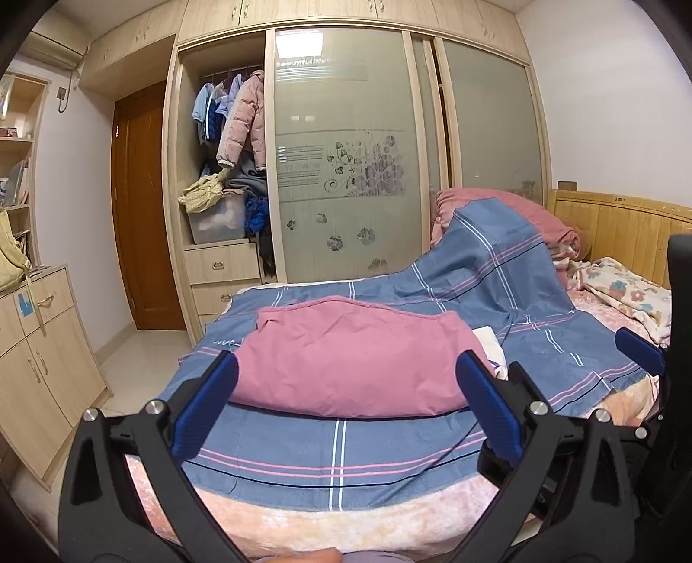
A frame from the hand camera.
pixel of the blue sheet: <329, 451>
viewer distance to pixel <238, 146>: 116.1 cm
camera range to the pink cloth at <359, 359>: 48.6 cm
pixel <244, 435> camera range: 37.6 cm
